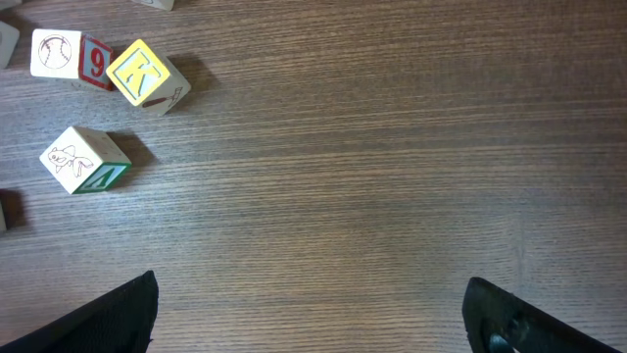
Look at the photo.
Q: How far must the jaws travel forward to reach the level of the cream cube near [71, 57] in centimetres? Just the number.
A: 13.0
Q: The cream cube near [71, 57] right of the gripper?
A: no
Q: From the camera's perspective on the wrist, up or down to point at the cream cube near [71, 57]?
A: up
